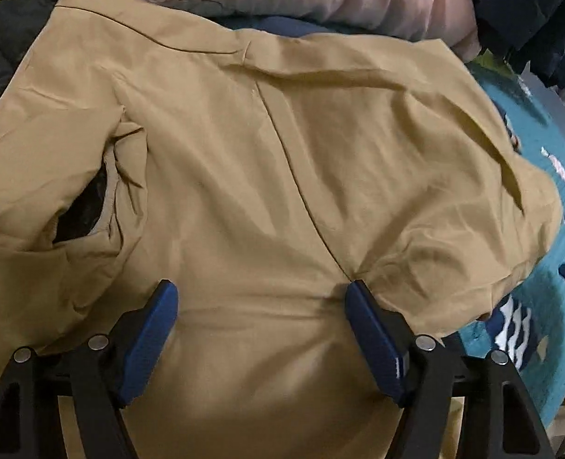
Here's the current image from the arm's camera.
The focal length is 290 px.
### Please tell me the depth of the spot at 325,295 as seen from the camera.
Roughly 12.0 cm from the viewpoint.

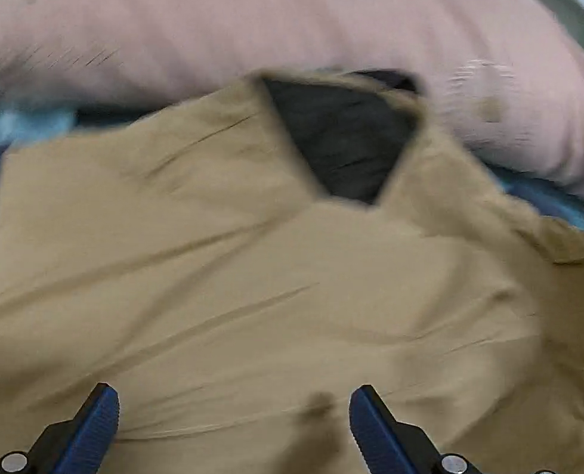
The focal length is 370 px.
### Please tell me the depth of the spot at 476,87 as seen from the camera.
Roughly 30.6 cm from the viewpoint.

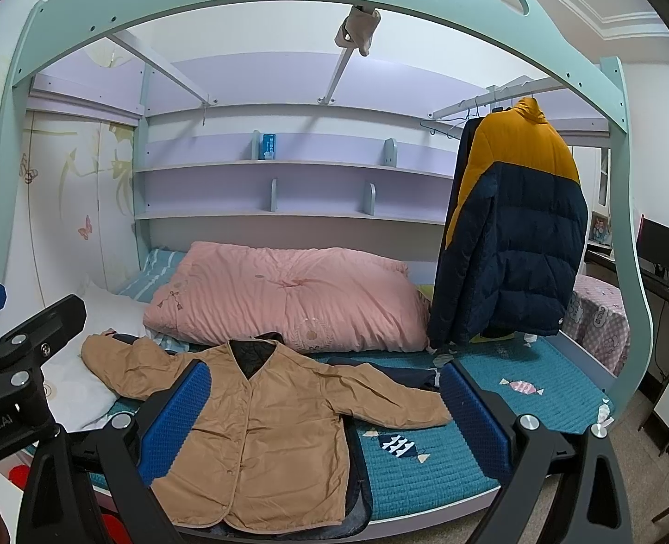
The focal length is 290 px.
### Please tell me the depth of the spot at 268,309 as seen from the camera.
Roughly 84.9 cm from the viewpoint.

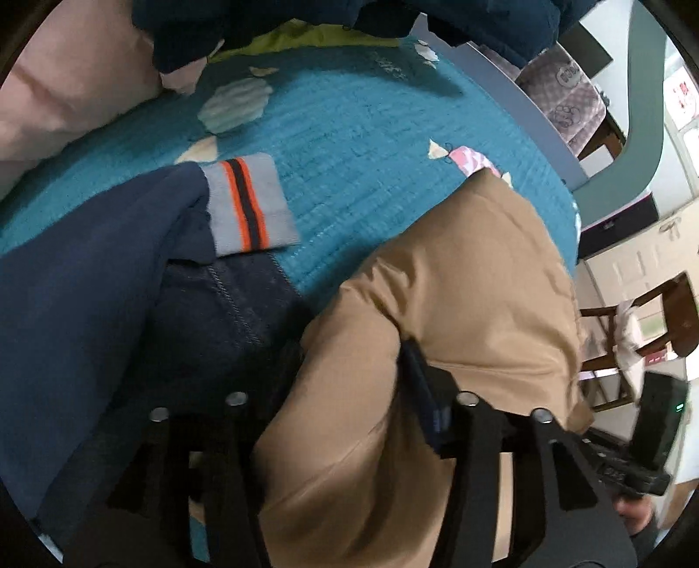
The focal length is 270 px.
### Please tell me the depth of the spot at 159,156 as seen from the camera.
Roughly 15.0 cm from the viewpoint.

